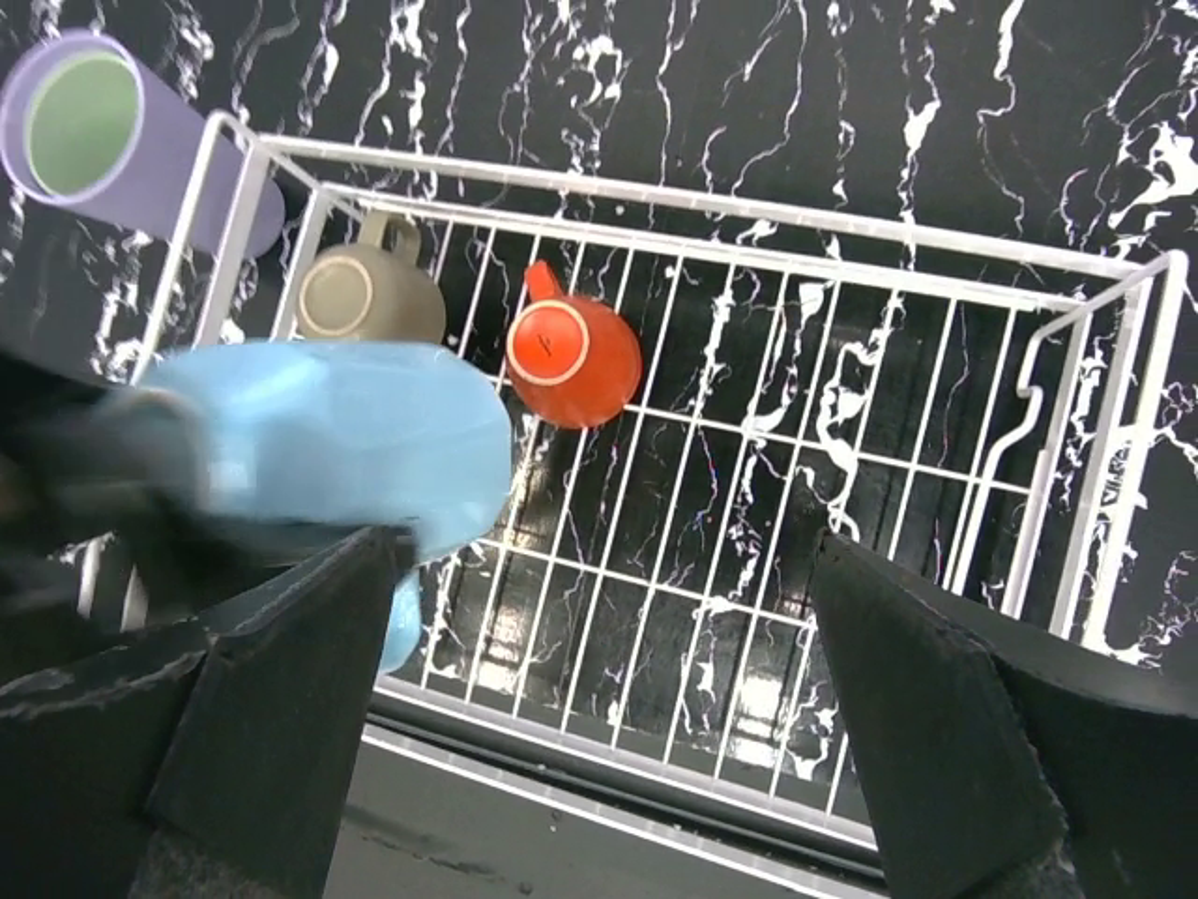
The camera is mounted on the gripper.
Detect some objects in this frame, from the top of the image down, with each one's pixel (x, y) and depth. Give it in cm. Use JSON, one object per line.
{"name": "purple cup", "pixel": [88, 130], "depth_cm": 39.6}
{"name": "beige mug", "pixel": [373, 287], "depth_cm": 34.8}
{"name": "red mug", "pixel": [573, 362], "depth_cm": 32.2}
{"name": "white wire rack", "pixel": [979, 412], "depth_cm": 37.8}

